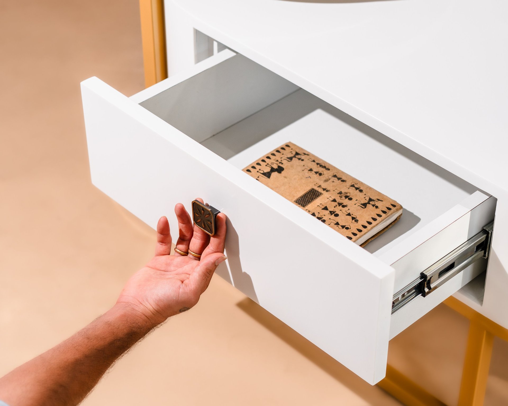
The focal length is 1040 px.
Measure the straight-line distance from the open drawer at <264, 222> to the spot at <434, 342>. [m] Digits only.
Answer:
0.59
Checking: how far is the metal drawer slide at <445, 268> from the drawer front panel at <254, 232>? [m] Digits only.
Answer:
0.23
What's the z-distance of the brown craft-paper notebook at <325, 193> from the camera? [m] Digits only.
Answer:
1.41
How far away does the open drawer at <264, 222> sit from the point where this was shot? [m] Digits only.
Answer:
1.19
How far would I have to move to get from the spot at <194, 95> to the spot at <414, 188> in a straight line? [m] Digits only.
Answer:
0.33
